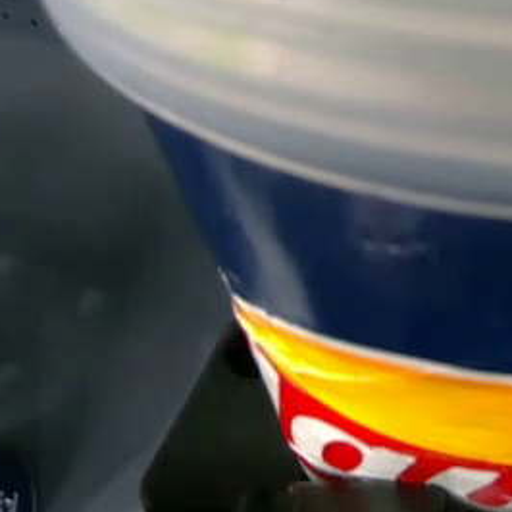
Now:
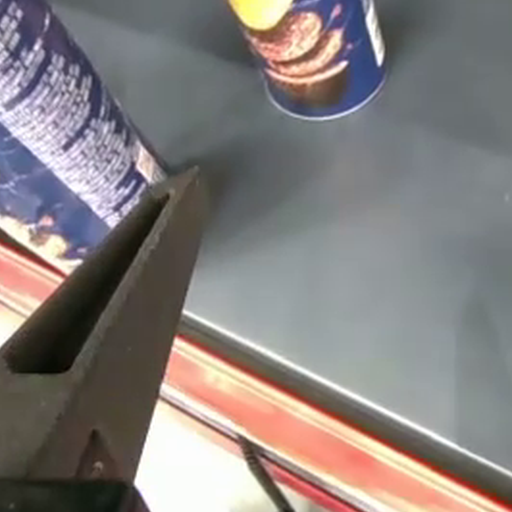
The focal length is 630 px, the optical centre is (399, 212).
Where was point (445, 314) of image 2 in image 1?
out of view
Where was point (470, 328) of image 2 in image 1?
out of view
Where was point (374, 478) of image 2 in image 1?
out of view
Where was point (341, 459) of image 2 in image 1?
out of view
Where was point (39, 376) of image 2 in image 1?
on the gripper
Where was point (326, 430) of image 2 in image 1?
out of view
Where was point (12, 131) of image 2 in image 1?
out of view
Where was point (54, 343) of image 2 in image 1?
on the gripper
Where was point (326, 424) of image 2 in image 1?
out of view
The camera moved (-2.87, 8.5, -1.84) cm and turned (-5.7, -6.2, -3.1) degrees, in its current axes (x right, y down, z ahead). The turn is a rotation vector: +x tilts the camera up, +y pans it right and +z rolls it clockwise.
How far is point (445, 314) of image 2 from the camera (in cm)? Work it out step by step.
Match in image 1: out of view, so can't triangulate
Estimated depth ≈ 25.9 cm
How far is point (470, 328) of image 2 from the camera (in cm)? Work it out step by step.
Match in image 1: out of view, so can't triangulate
Estimated depth ≈ 25.4 cm
